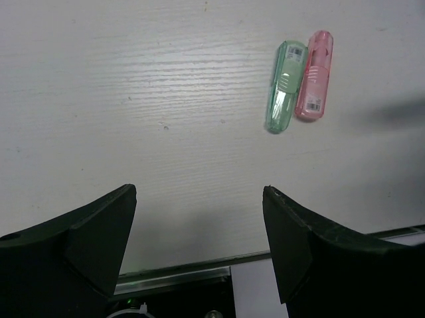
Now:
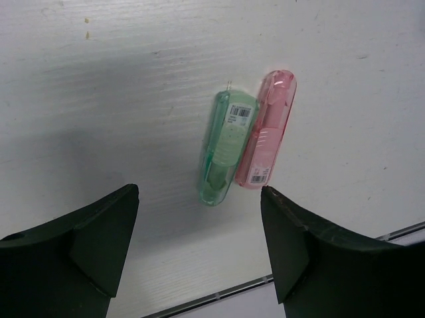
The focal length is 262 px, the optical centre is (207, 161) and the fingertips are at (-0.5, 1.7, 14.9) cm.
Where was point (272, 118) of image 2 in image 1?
[318, 60]
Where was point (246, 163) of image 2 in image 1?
[302, 93]
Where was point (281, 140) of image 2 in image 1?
[328, 78]
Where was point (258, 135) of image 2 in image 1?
[309, 71]
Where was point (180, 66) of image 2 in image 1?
[256, 28]
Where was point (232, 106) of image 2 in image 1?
[289, 47]
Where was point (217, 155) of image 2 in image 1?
[280, 84]
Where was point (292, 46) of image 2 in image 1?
[326, 19]
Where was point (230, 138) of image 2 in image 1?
[289, 70]
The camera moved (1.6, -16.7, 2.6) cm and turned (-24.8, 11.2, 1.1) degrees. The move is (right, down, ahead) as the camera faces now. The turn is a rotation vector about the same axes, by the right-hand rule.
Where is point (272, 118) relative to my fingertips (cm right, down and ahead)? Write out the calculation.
In image 1: (318, 60)
Lens distortion: small
With the camera's turn undone = (318, 60) rotated by (24.8, -11.2, -1.1) degrees = (282, -96)
Parallax in y = -96 - 118 = -214 px
Pixels from centre = -96 - 161 = -257 px
Depth = (focal length * move down - pixels from centre * move ahead) / parallax = (262 * (-16.7) - (-257) * 2.6) / (-214) = (-4375.4 - (-668.2)) / (-214) = -3707.2 / (-214) = 17.3 cm
Right of the camera = (x - centre x) * depth / focal length = (272 - 207) * 17.3 / 262 = 4.3 cm
Down from the camera = (y - centre y) * depth / focal length = (118 - 161) * 17.3 / 262 = -2.8 cm
From the fingertips = (right, down, depth) - fingertips = (4.3, -2.8, 17.3) - (-0.5, 1.7, 14.9) = (4.8, -4.5, 2.4) cm
If I closed now, would that point be between the fingertips? no
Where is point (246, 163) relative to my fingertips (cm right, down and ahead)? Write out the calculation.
In image 1: (302, 93)
Lens distortion: small
With the camera's turn undone = (302, 93) rotated by (24.8, -11.2, -1.1) degrees = (259, -47)
Parallax in y = -47 - 163 = -210 px
Pixels from centre = -47 - 161 = -208 px
Depth = (focal length * move down - pixels from centre * move ahead) / parallax = (262 * (-16.7) - (-208) * 2.6) / (-210) = (-4375.4 - (-540.8)) / (-210) = -3834.6 / (-210) = 18.3 cm
Right of the camera = (x - centre x) * depth / focal length = (246 - 207) * 18.3 / 262 = 2.7 cm
Down from the camera = (y - centre y) * depth / focal length = (163 - 161) * 18.3 / 262 = 0.1 cm
From the fingertips = (right, down, depth) - fingertips = (2.7, 0.1, 18.3) - (-0.5, 1.7, 14.9) = (3.2, -1.6, 3.4) cm
If I closed now, would that point be between the fingertips? no
